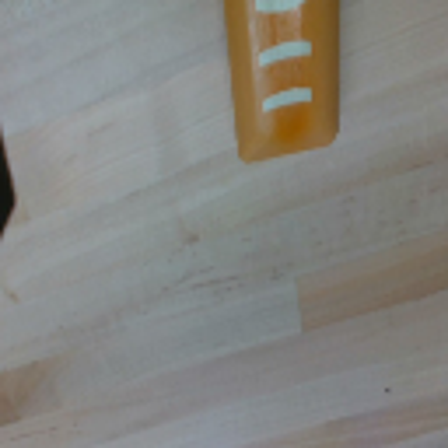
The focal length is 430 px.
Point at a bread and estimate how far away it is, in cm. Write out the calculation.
Location: (281, 75)
Opposite edges: (232, 80), (337, 80)
Size in the image = 337 - 232 = 105 px
Physical size ≈ 4.3 cm
Depth = focal length × physical size / size in the image = 430 × 4.3 / 105 = 17.6 cm
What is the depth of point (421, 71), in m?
0.204
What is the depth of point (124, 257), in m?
0.243
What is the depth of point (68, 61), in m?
0.196
